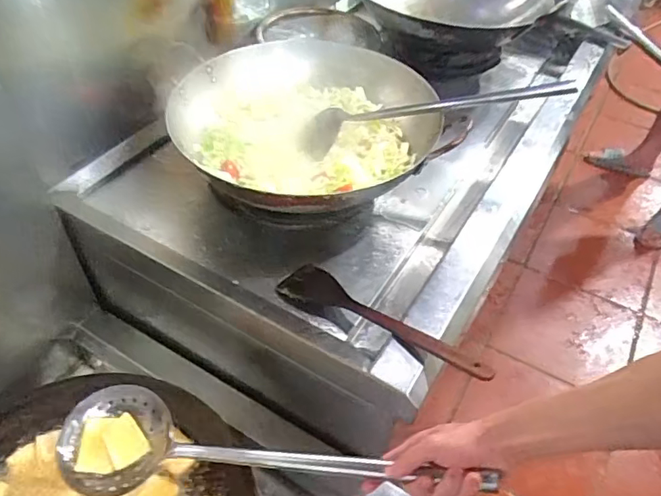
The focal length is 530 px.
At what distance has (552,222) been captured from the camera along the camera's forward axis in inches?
87.77

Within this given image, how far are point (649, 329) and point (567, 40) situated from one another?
3.275 ft

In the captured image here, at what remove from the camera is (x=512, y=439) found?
0.533 m

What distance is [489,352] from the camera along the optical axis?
1710 mm

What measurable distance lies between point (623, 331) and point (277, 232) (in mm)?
1398

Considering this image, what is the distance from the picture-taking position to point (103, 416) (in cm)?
70.4

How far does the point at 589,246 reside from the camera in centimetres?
215.3

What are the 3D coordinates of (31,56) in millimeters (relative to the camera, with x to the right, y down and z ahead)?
(-637, -408, 1097)

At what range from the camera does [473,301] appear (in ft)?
2.739

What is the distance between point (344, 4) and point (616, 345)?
142.1 cm

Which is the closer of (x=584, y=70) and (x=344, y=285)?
(x=344, y=285)

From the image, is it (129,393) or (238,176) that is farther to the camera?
(238,176)

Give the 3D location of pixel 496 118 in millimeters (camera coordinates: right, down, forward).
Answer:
(397, -311, 1277)

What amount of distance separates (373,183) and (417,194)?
18.4 cm

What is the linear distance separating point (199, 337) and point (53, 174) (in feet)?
1.360

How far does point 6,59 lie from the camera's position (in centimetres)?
109.1

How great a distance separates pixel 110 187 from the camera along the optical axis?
1002mm

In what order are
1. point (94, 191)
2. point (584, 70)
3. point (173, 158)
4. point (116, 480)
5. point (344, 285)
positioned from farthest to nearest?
1. point (584, 70)
2. point (173, 158)
3. point (94, 191)
4. point (344, 285)
5. point (116, 480)

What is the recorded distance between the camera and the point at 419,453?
1.805 feet

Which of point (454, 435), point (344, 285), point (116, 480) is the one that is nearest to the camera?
point (454, 435)

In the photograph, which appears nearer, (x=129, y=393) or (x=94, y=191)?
(x=129, y=393)

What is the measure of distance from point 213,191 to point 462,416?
1.014 meters

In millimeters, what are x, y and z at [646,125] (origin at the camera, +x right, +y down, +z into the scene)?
(1436, -556, 2462)
